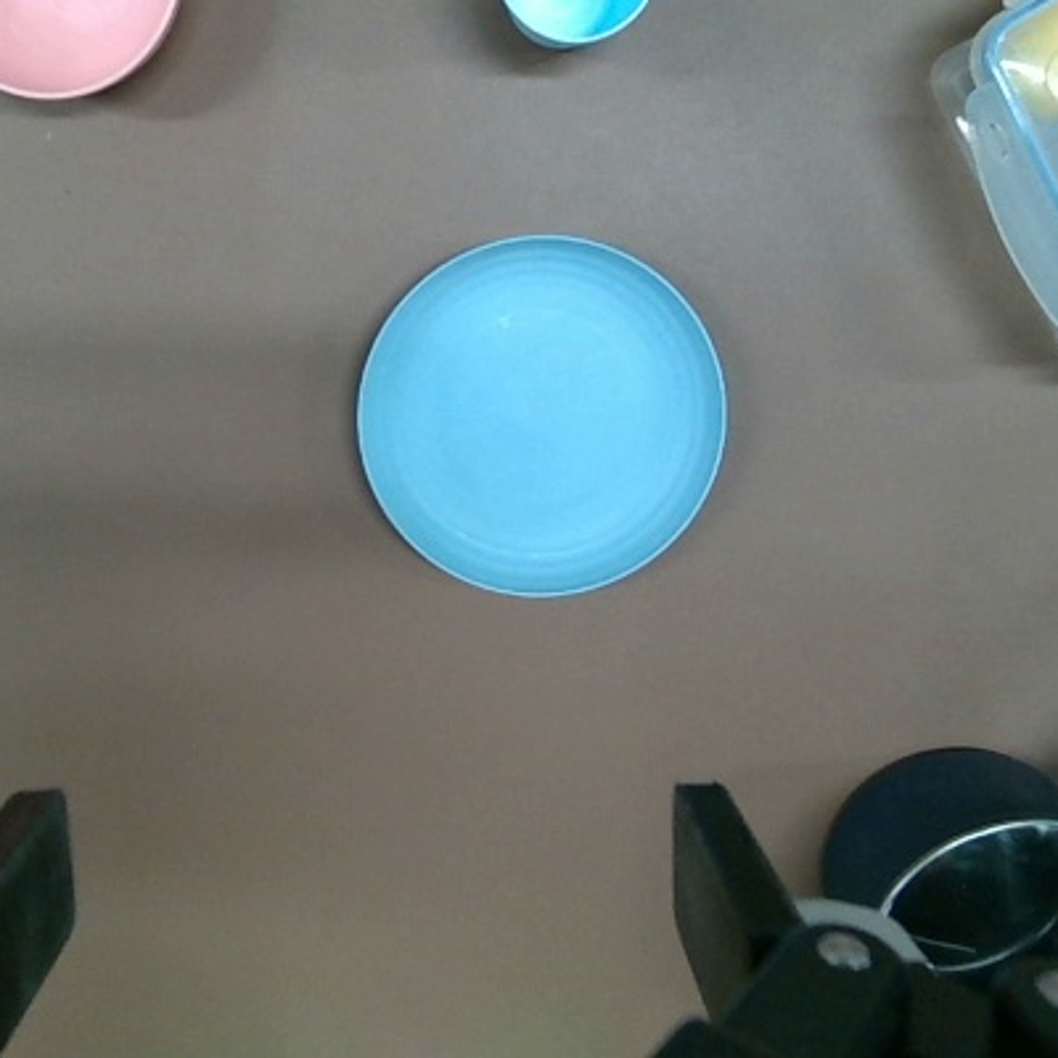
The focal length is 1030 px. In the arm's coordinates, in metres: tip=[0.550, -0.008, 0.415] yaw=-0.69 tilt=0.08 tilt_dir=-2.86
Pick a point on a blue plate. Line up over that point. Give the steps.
Blue plate: pixel (546, 382)
Where the gripper would land: (450, 397)
Gap right in the image ≈ 0.055 m
Gap up in the image ≈ 0.008 m
Image right, in the arm's axes = (cos(yaw), sin(yaw)) = (cos(-0.69), sin(-0.69)) = (0.771, -0.637)
Image up, in the arm's axes = (-sin(yaw), cos(yaw)) = (0.637, 0.771)
Move = gap right × image right + gap up × image up = 0.055 × (0.771, -0.637) + 0.008 × (0.637, 0.771) = (0.048, -0.029) m
New position = tip + move = (0.550, -0.008) + (0.048, -0.029) = (0.598, -0.037) m
Length of the move = √(0.048² + (-0.029)²) = 0.056 m
Lined up before moving (within 0.02 m)? 0.056 ≥ 0.02, so no
